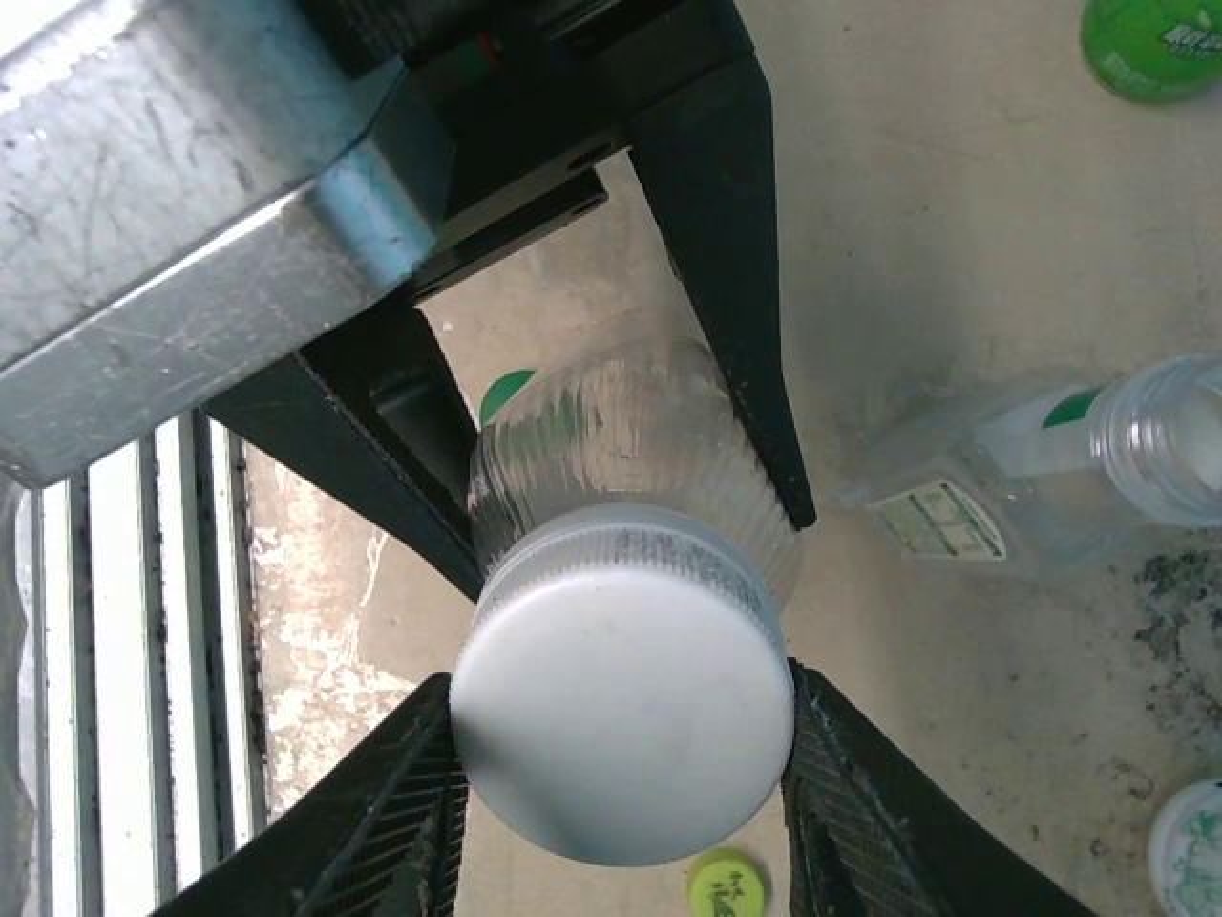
If the white cap located at (621, 692) stays put, which way does the green bottle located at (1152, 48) go to reach it, right or left?
[a] right [b] left
Answer:
[b]
Would you say the white cap located at (621, 692) is wider than 2.4 inches?
[a] Yes [b] No
Answer:
[b]
When the white cap located at (621, 692) is moved over to the green bottle, does it end up farther from the camera or closer to it?
[a] closer [b] farther
Answer:
[b]
Select down or up: on screen, which way is the white cap located at (621, 692) from the green bottle?
[a] down [b] up
Answer:
[a]
